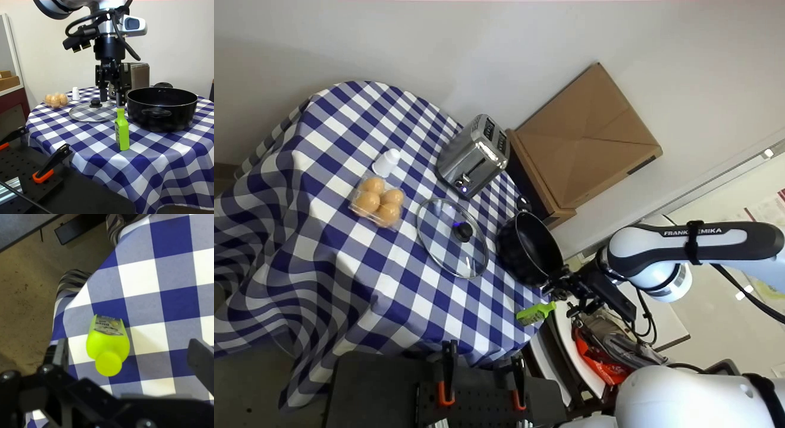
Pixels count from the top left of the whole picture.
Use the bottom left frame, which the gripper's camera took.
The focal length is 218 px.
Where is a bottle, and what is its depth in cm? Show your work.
Position in the image: (108, 341)
Edges: (86, 342), (129, 350)
Size in pixels = √((129 - 86)² + (350 - 342)²) = 44 px
Physical size ≈ 3.9 cm
Distance = focal length · physical size / size in pixels = 218 · 3.9 / 44 = 19.3 cm
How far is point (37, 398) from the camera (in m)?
0.113
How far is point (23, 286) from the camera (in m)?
1.089
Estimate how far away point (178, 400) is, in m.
0.096
